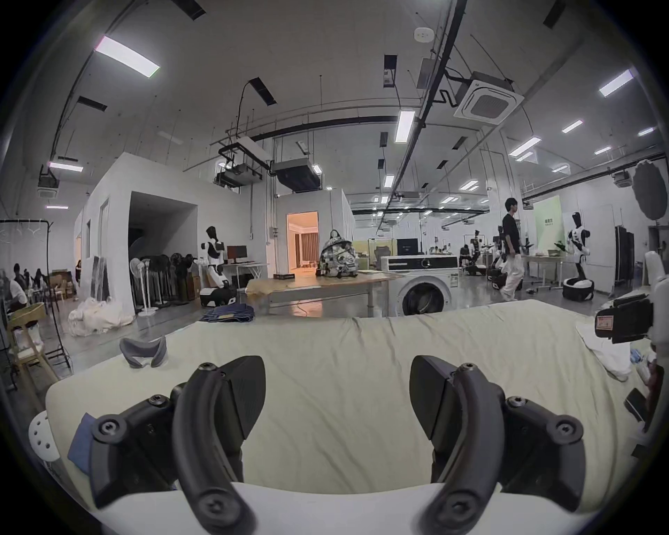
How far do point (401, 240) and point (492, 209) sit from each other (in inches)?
149.74

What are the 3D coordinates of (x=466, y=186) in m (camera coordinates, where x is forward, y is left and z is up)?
(6.508, -5.379, 3.319)

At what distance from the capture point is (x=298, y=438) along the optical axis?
0.269 m

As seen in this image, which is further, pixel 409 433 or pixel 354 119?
pixel 354 119

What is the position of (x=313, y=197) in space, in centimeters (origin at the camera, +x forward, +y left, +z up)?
(648.8, 71.9, 242.4)

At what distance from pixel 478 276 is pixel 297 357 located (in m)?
6.870

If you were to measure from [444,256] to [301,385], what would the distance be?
1410 mm

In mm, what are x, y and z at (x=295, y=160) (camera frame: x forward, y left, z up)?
(4955, 1092, 2998)

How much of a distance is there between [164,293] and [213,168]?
4.350 meters

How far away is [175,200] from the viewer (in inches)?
137.70

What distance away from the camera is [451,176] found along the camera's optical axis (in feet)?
23.815

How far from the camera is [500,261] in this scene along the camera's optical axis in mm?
3637

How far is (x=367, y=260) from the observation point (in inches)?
275.62

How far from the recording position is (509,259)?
3203mm

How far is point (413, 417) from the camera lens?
1.013 feet

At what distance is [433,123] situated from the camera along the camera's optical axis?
493.3cm

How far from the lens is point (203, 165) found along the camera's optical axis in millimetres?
5301

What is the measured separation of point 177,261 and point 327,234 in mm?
4571

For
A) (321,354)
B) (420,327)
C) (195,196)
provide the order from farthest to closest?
(195,196), (420,327), (321,354)

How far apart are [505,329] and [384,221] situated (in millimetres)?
7986

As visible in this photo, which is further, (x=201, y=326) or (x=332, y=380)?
(x=201, y=326)

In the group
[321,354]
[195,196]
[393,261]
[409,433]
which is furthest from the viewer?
[195,196]

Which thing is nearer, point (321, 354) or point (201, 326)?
point (321, 354)
